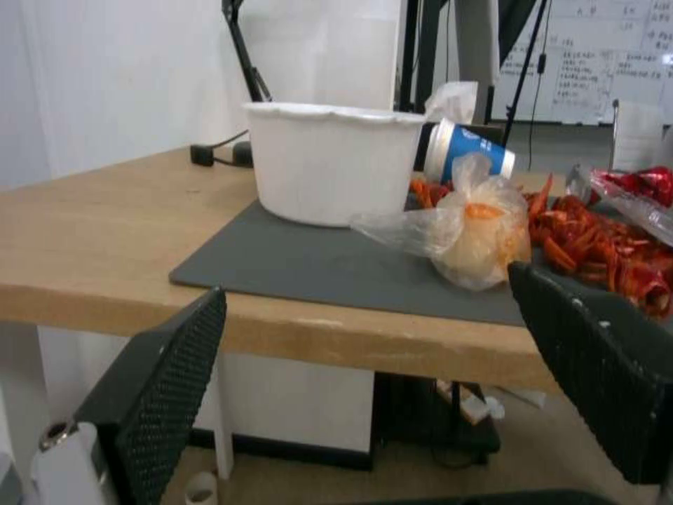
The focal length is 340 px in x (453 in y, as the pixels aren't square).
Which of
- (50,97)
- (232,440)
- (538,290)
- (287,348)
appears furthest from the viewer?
(232,440)

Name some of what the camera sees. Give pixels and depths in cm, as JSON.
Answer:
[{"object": "plastic bag", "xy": [476, 238], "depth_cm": 25.6}]

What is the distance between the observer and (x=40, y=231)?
0.337m

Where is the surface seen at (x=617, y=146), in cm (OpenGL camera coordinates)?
(142.7, 42.2, -172.3)

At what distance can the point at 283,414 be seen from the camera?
1.090m

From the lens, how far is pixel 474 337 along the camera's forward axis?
0.220m

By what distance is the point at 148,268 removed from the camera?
0.924ft

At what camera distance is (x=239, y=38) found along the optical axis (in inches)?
28.50

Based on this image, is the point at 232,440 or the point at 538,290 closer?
the point at 538,290

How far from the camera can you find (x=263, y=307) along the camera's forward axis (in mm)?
239

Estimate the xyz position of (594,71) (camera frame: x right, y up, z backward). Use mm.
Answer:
(1722, 929, -2263)

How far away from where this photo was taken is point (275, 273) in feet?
0.922

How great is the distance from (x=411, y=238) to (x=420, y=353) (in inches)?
2.79

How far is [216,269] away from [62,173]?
0.947 meters

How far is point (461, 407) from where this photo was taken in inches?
49.37

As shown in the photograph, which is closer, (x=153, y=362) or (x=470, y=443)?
(x=153, y=362)

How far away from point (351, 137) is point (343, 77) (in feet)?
1.538

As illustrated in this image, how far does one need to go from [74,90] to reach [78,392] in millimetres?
650
